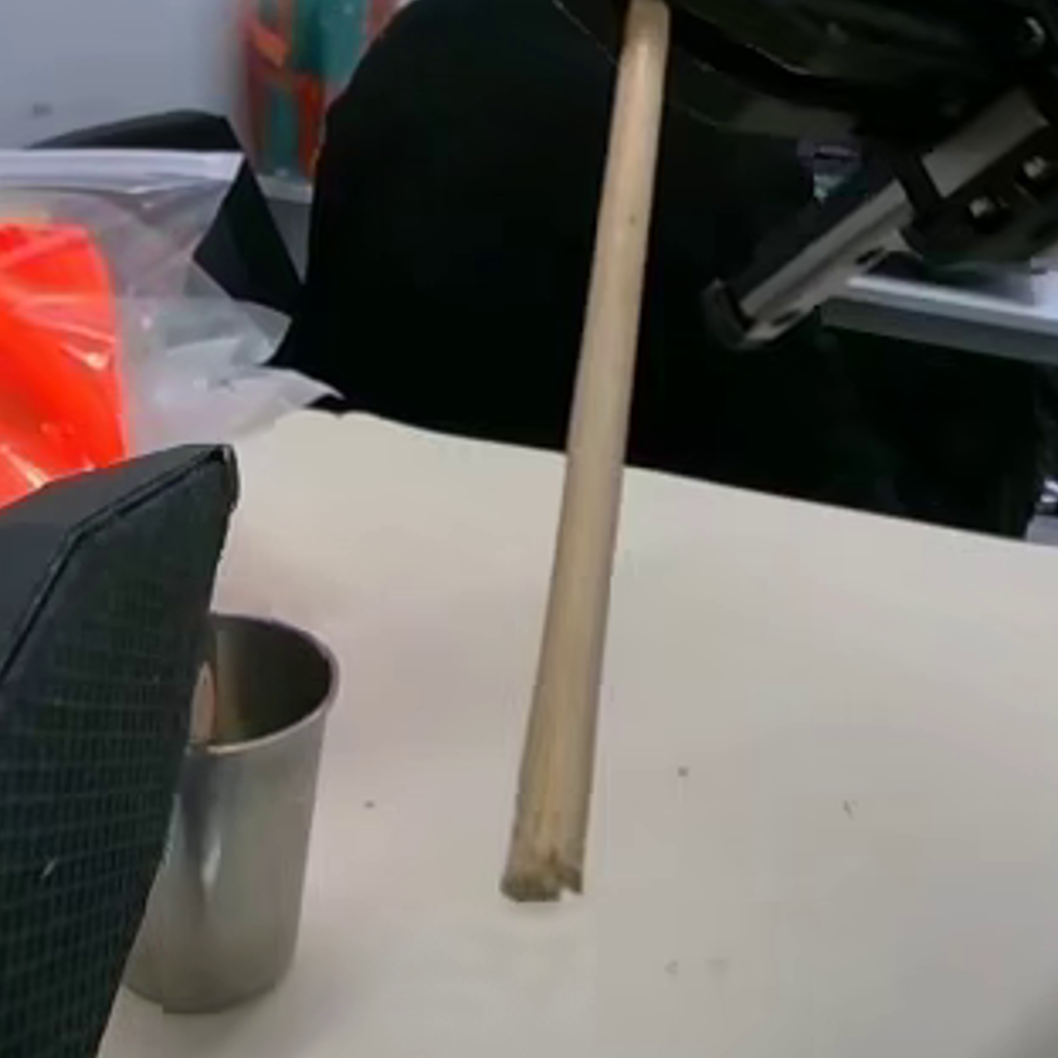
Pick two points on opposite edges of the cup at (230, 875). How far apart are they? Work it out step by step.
True size: about 9.9 cm
Endpoints: (198, 1010), (291, 628)
Size in pixels = sqrt((291 - 198)^2 + (1010 - 628)^2) = 393 px
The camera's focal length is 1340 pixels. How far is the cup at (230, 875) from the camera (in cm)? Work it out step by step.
Distance from the camera = focal length * true size / size in pixels = 1340 * 9.9 / 393 = 33.8 cm
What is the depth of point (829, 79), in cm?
17.4
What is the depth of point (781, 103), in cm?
18.5
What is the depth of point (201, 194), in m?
0.487
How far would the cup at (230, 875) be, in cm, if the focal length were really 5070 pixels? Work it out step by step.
Distance from the camera = focal length * true size / size in pixels = 5070 * 9.9 / 393 = 127.7 cm
